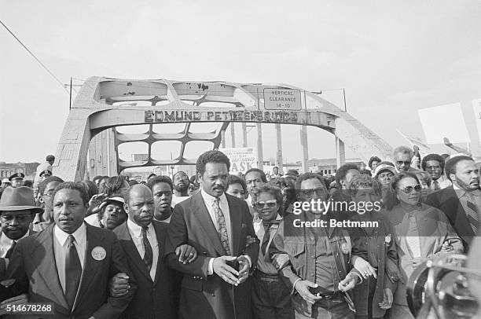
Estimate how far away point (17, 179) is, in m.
6.232
